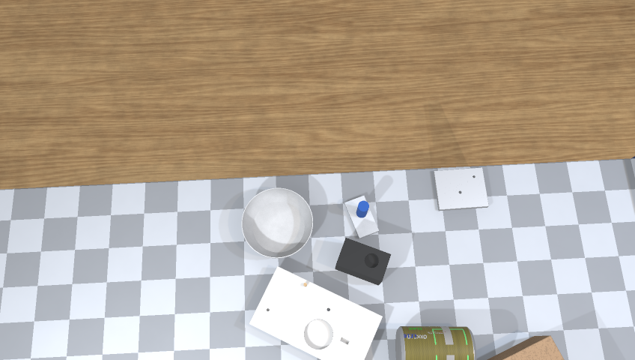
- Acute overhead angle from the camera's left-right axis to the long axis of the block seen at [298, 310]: 25 degrees
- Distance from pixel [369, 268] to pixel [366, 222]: 3.7 in
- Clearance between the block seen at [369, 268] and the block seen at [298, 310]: 1.5 in
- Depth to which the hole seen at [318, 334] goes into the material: 0.4 in
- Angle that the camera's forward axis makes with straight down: 17 degrees
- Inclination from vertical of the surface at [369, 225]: 90 degrees
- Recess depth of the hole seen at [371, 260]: 0.4 in
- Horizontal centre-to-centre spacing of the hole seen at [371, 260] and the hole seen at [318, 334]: 5.5 in
